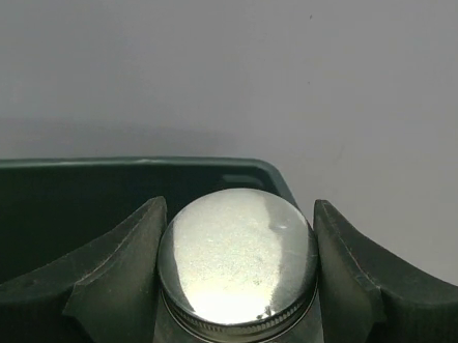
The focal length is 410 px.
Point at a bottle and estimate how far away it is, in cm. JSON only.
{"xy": [238, 329], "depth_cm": 11.1}
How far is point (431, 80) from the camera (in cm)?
41.2
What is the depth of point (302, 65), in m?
0.380
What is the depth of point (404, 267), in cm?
8.6
